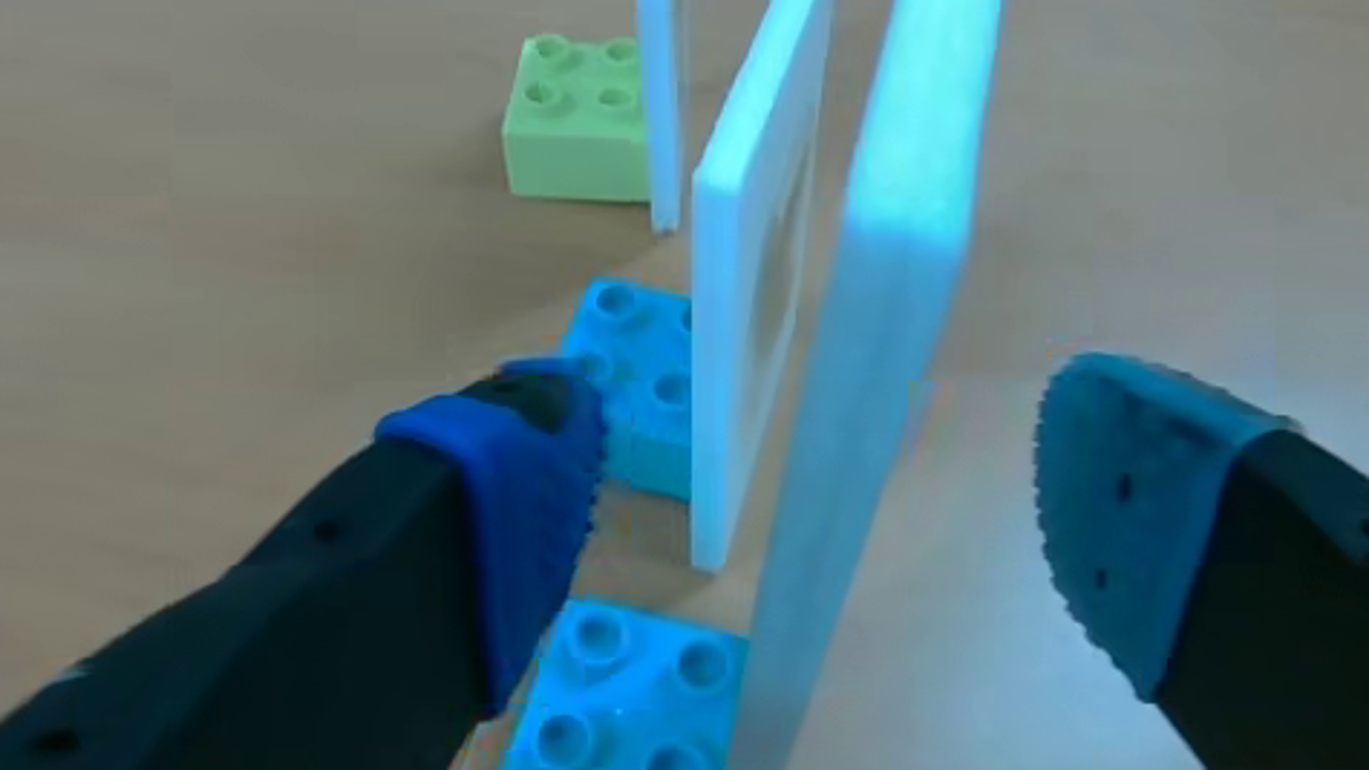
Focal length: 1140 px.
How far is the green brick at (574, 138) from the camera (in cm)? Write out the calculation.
Physical size ~ 3.6 cm
Opposite edges: (574, 41), (574, 200)
Size in the image = 200 - 41 = 159 px
Depth = focal length * physical size / size in the image = 1140 * 3.6 / 159 = 25.8 cm
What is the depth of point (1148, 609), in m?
0.115
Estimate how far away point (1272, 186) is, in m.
0.277
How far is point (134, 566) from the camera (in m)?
0.193
